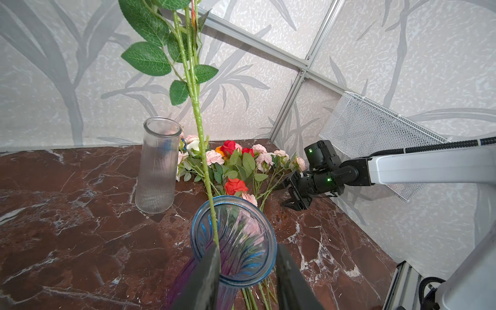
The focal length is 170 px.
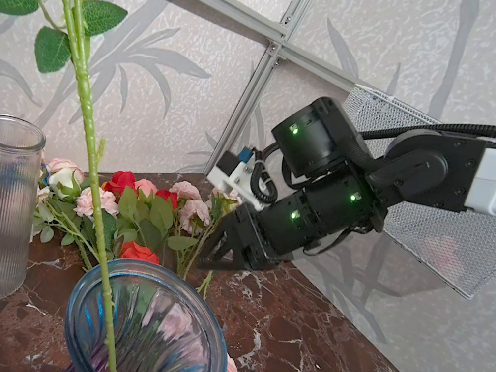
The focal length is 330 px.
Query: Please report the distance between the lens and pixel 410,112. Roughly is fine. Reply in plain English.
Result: From the lens, pixel 410,112 is about 29 inches away.
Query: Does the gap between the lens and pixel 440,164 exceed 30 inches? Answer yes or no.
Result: no
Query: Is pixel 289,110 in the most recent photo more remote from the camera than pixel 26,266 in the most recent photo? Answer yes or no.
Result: yes
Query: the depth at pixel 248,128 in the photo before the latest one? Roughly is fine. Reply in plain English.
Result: Seen from the camera, pixel 248,128 in the photo before the latest one lies at a depth of 35 inches.
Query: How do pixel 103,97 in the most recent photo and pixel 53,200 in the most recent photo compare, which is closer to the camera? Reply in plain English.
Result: Of pixel 103,97 in the most recent photo and pixel 53,200 in the most recent photo, the camera is closer to pixel 53,200 in the most recent photo.
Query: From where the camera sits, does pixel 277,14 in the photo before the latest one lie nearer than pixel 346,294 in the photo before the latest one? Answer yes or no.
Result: no
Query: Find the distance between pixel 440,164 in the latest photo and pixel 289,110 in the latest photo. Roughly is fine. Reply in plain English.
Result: The estimated distance from pixel 289,110 in the latest photo to pixel 440,164 in the latest photo is 24 inches.
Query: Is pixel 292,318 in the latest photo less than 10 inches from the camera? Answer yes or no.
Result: no
